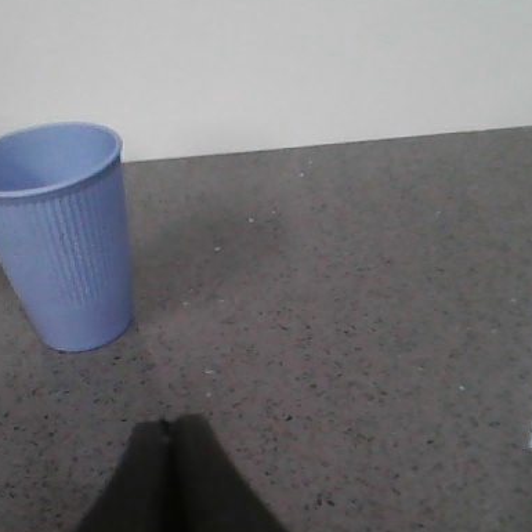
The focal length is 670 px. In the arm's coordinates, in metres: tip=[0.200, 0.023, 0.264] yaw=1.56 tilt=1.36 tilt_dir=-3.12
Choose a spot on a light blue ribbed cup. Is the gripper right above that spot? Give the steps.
Light blue ribbed cup: at (68, 216)
Where the gripper would land: below the picture
Offset right in the picture ≈ -0.052 m
Offset up in the picture ≈ 0.198 m
Picture right, in the arm's axes = (cos(yaw), sin(yaw)) = (cos(1.56), sin(1.56)) = (0.011, 1.000)
Picture up, in the arm's axes = (-sin(yaw), cos(yaw)) = (-1.000, 0.011)
Move = offset right × picture right + offset up × picture up = -0.052 × (0.011, 1.000) + 0.198 × (-1.000, 0.011) = (-0.199, -0.050) m
Goal = tip + move = (0.200, 0.023) + (-0.199, -0.050) = (0.001, -0.027) m
Length of the move = √((-0.199)² + (-0.050)²) = 0.205 m
Lined up (within 0.02 m)? 0.205 ≥ 0.02, so no
